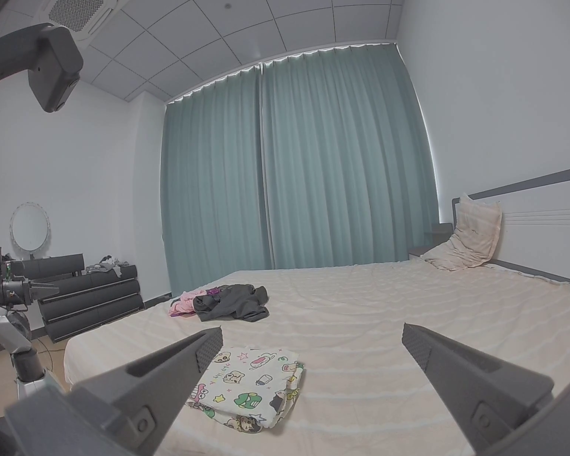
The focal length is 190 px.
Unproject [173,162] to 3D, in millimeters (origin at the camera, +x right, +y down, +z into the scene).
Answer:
(-1518, -890, 2380)

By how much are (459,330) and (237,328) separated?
0.705 meters

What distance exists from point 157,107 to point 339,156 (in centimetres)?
272.4

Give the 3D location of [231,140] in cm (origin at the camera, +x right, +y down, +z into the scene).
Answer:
(-63.9, -100.6, 211.6)

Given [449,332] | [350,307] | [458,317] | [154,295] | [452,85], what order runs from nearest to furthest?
[449,332] < [458,317] < [350,307] < [452,85] < [154,295]

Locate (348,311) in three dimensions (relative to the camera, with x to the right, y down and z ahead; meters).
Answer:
(0.232, 0.311, 0.651)

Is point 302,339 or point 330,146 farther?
point 330,146

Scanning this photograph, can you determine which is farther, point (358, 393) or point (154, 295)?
point (154, 295)

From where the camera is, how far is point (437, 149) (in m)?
1.361

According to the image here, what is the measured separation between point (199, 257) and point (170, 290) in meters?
0.727

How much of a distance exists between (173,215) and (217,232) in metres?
0.748

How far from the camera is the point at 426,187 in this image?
154.1 centimetres

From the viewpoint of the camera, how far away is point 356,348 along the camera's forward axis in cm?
42.4

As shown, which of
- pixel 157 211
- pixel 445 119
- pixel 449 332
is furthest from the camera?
pixel 157 211

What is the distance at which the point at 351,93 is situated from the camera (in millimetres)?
1721

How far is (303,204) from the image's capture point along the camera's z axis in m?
1.871

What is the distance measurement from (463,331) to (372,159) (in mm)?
1673

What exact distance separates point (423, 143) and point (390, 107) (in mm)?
507

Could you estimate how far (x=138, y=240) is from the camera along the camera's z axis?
2047 millimetres

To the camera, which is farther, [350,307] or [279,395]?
[350,307]

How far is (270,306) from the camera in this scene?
0.818 metres

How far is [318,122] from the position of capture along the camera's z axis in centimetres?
182.6

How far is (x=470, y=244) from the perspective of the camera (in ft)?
2.791
